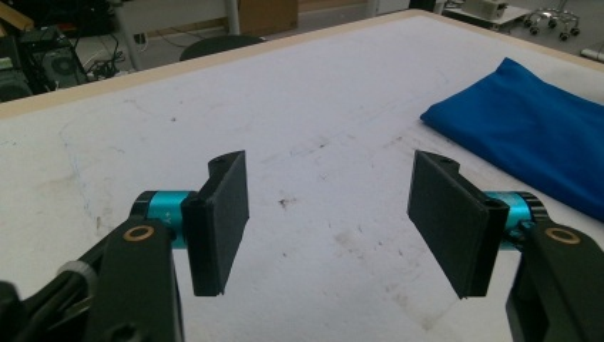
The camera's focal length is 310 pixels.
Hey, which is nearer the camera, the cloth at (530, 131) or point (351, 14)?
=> The cloth at (530, 131).
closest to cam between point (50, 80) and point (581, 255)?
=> Point (581, 255).
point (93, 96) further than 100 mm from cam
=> Yes.
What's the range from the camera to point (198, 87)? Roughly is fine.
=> About 357 mm.
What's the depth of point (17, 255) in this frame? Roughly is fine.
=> About 191 mm.
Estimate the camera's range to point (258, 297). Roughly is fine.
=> About 177 mm.
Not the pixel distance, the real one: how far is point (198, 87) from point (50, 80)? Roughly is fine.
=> About 1304 mm.
